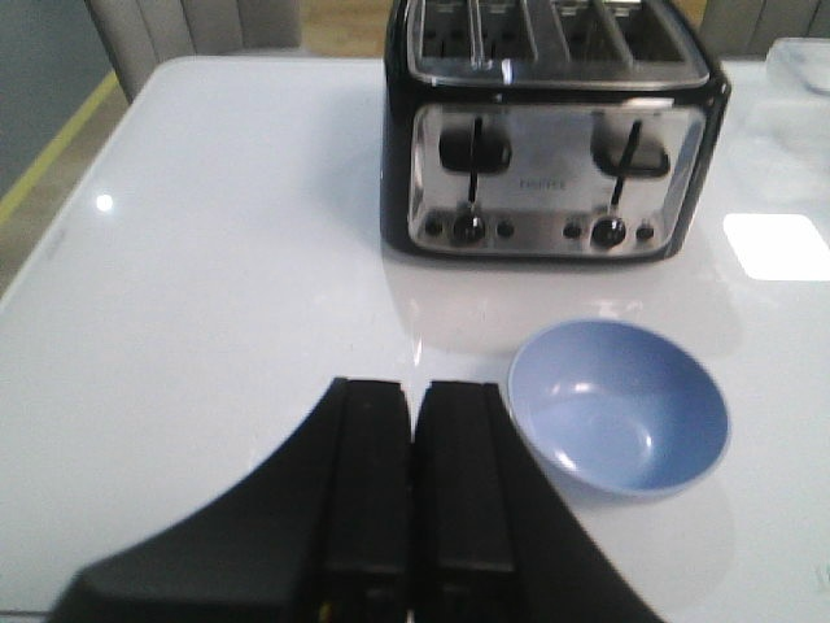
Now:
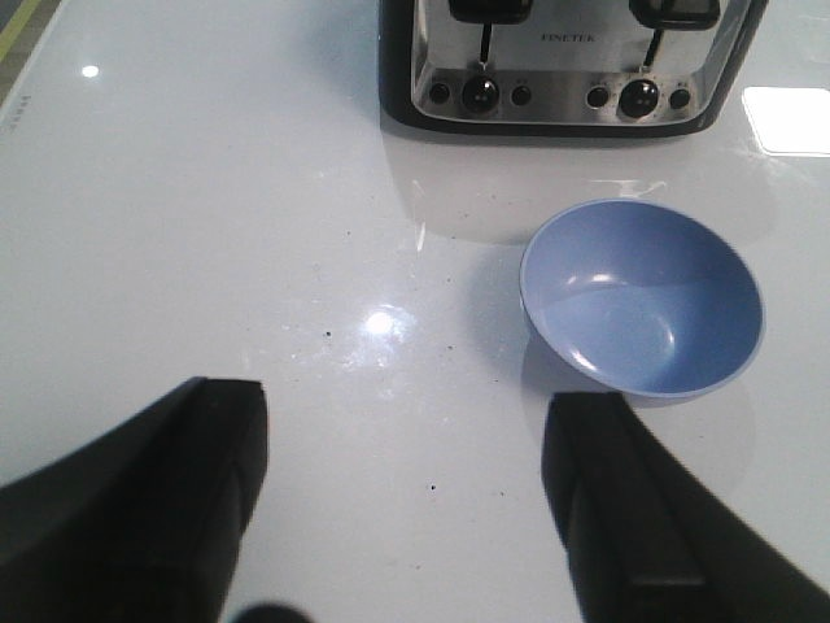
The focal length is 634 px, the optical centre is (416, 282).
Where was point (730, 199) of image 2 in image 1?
[698, 319]
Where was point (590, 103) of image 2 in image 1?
[566, 236]
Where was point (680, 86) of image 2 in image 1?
[644, 222]
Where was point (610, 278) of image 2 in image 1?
[590, 388]
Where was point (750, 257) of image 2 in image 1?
[719, 371]
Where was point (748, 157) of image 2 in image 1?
[713, 282]
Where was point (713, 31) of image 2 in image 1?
[668, 180]
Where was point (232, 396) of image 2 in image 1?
on the gripper
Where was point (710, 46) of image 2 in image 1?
[666, 191]
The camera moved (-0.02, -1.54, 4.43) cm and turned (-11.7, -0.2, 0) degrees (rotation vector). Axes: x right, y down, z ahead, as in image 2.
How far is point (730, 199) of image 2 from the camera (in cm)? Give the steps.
Same point in image 1: (698, 319)
Lens distortion: small
Without the rotation = (698, 319) rotated by (11.7, 0.2, 0) degrees = (703, 189)
Parallax in x = 703 - 730 = -27 px
Pixels from centre = 703 - 416 = 287 px
Depth = (focal length * move right - pixels from centre * move ahead) / parallax = (634 * (-0.02) - 287 * 4.43) / (-27) = (-12.68 - 1271.41) / (-27) = -1284.09 / (-27) = 47.6 cm
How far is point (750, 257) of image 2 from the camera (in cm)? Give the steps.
Same point in image 1: (719, 371)
Lens distortion: small
Without the rotation = (719, 371) rotated by (11.7, 0.2, 0) degrees = (719, 241)
Parallax in x = 719 - 750 = -31 px
Pixels from centre = 719 - 416 = 303 px
Depth = (focal length * move right - pixels from centre * move ahead) / parallax = (634 * (-0.02) - 303 * 4.43) / (-31) = (-12.68 - 1342.29) / (-31) = -1354.97 / (-31) = 43.7 cm
